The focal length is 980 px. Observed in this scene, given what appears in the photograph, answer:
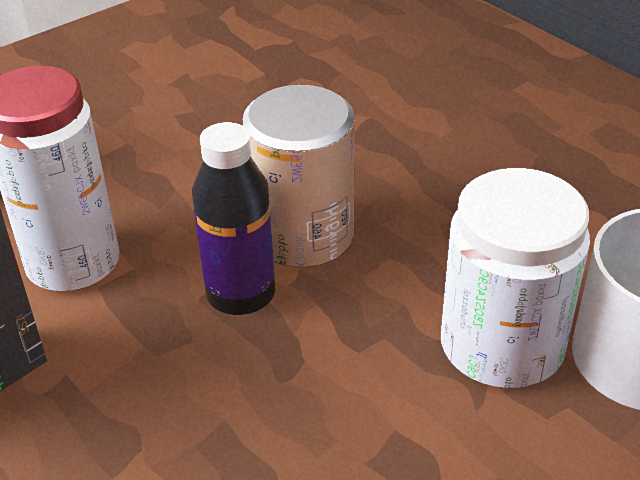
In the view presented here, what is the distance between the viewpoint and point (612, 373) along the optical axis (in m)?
0.59

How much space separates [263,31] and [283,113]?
32.2cm

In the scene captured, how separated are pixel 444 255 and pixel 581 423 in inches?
6.50

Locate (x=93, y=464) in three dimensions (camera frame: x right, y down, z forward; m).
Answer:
(-0.132, 0.131, 0.572)

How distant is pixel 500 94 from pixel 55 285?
417 mm

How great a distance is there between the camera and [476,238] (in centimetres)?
54.3

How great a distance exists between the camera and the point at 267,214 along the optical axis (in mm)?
623

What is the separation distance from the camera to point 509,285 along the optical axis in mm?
545

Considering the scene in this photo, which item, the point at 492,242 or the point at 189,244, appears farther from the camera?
the point at 189,244

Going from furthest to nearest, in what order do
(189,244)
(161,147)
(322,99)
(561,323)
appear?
1. (161,147)
2. (189,244)
3. (322,99)
4. (561,323)

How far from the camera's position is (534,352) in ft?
1.91

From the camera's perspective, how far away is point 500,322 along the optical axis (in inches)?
22.27

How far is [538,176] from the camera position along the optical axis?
57.6 cm

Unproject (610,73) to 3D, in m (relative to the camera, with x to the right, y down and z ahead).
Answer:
(0.260, -0.149, 0.876)

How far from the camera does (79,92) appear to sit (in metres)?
0.60

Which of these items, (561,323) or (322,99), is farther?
(322,99)

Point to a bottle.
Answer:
(233,222)

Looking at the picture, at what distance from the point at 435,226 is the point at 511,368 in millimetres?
164
